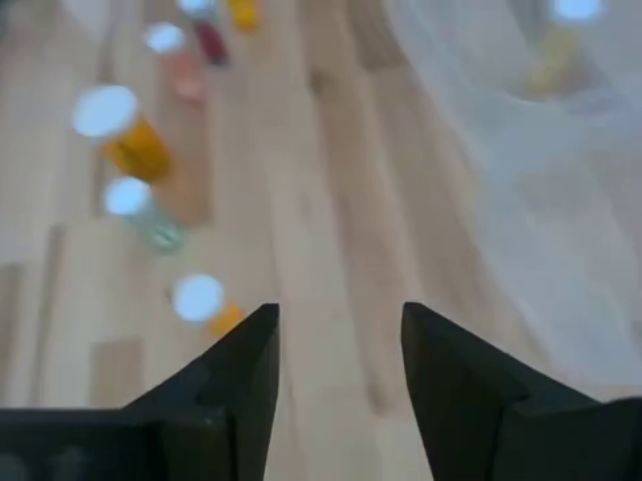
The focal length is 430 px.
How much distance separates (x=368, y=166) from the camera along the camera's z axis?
32.2cm

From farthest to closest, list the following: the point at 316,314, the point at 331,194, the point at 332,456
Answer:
1. the point at 331,194
2. the point at 316,314
3. the point at 332,456

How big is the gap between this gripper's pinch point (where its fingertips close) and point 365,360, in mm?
166

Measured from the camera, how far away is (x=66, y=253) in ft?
1.05

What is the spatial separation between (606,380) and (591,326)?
0.098 ft

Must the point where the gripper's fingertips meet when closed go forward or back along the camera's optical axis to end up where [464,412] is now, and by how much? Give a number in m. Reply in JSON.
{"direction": "back", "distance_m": 0.040}

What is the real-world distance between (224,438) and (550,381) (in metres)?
0.05

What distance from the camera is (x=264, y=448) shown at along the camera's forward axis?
8.5cm

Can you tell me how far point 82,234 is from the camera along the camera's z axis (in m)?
0.33

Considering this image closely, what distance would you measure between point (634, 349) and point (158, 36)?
1.223 ft

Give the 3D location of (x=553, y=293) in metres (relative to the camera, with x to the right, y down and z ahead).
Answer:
(0.139, 0.032, 0.270)

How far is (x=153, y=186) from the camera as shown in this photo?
33.6 centimetres

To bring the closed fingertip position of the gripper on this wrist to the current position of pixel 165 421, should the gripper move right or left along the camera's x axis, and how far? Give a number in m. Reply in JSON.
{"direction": "left", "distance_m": 0.018}

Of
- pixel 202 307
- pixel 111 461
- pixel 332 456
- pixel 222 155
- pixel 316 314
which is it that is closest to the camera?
pixel 111 461

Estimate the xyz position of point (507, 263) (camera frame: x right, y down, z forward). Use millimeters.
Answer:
(116, 15, 281)

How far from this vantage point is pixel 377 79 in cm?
35.7

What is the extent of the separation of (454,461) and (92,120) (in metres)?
0.30

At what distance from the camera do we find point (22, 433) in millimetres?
36

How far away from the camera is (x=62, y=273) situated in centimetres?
31.2

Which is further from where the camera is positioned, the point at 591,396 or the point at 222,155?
the point at 222,155

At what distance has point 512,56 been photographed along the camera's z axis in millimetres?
350

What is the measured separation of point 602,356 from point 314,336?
6.43 inches

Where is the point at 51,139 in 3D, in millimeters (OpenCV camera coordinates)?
(-242, -91, 371)

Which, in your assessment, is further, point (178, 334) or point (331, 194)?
point (331, 194)

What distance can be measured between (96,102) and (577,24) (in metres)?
0.32

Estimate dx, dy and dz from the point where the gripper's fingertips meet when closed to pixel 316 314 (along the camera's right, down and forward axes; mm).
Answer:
(-6, 28, 170)

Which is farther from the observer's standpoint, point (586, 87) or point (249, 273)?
point (586, 87)
